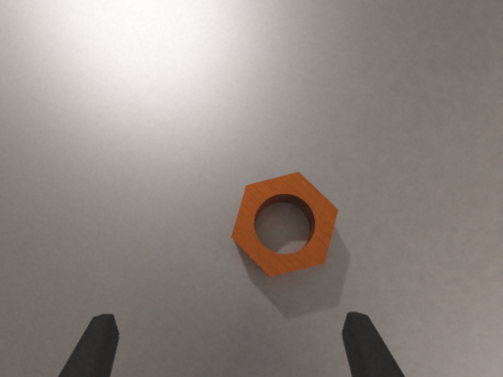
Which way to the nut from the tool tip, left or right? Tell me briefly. Right, that's it.
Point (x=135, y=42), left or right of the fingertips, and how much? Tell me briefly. Best guess: 1.8in left.
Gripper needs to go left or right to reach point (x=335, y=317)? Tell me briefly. Right, judging by the image.
